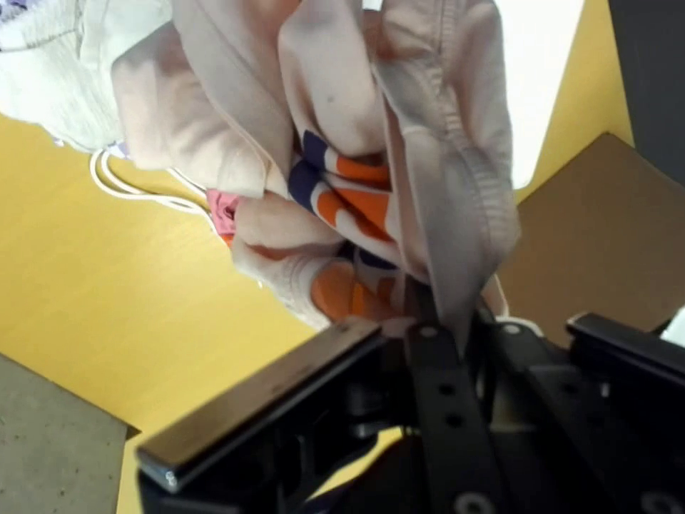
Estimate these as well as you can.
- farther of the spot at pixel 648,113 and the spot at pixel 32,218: The spot at pixel 648,113
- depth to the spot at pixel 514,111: 47 cm
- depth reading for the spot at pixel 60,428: 76 cm
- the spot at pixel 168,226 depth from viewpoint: 66 cm
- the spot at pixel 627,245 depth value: 62 cm
